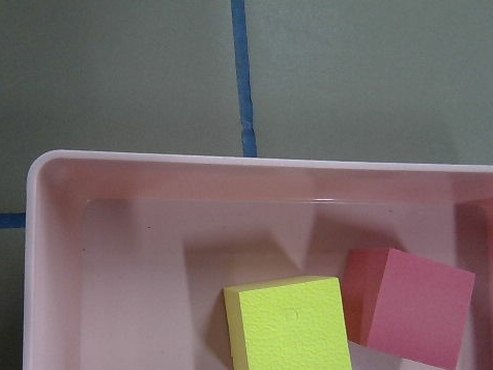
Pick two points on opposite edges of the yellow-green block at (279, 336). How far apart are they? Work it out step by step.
True size ≈ 7.3 cm
Opposite edges: (231, 344), (345, 327)
Size in pixels = √((345 - 231)² + (344 - 327)²) = 115 px
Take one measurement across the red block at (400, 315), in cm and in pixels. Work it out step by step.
True size ≈ 6.1 cm
Opposite edges: (390, 352), (417, 256)
Size in pixels = √((417 - 390)² + (352 - 256)²) = 100 px
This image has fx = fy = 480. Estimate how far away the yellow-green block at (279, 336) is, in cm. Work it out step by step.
Depth = focal length × true size / size in pixels = 480 × 7.3 / 115 = 30.5 cm
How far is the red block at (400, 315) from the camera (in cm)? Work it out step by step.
Depth = focal length × true size / size in pixels = 480 × 6.1 / 100 = 29.3 cm
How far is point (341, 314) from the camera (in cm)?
28.7
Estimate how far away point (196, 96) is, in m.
0.348
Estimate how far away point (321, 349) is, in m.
0.282
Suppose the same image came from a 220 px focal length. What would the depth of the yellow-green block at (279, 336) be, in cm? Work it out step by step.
Depth = focal length × true size / size in pixels = 220 × 7.3 / 115 = 14.0 cm
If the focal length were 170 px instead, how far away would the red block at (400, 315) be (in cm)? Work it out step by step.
Depth = focal length × true size / size in pixels = 170 × 6.1 / 100 = 10.4 cm
